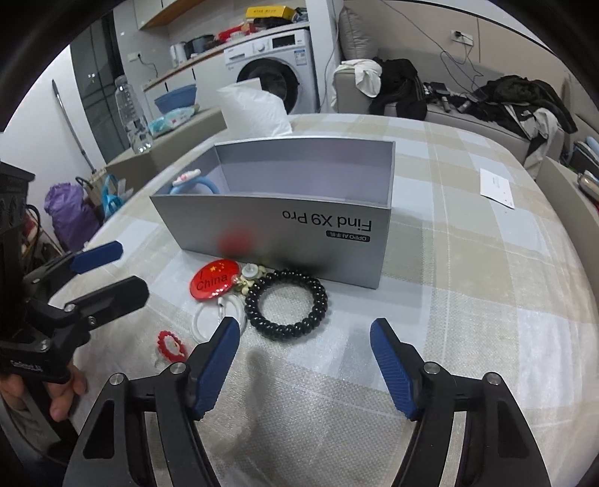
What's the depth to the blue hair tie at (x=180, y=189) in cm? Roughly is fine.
Roughly 17 cm.
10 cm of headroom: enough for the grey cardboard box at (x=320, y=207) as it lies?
Yes.
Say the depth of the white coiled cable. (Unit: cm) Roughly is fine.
Roughly 14 cm.
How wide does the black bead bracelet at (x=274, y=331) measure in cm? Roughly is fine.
Roughly 5 cm.
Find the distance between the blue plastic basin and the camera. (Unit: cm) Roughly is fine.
Roughly 54 cm.
